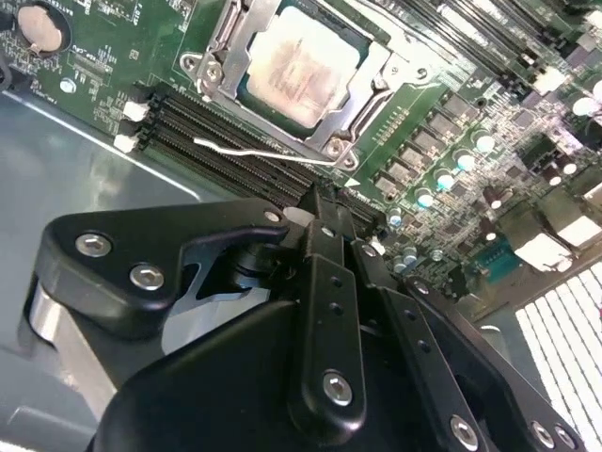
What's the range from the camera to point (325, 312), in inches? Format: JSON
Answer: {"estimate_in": 3.1}
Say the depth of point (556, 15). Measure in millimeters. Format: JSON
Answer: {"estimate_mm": 147}
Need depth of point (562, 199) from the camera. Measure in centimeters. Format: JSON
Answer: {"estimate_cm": 18.7}
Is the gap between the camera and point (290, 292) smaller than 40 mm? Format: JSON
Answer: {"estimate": false}
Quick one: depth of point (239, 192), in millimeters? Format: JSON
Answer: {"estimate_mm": 221}
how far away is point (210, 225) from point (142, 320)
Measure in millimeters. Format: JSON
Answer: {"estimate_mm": 32}
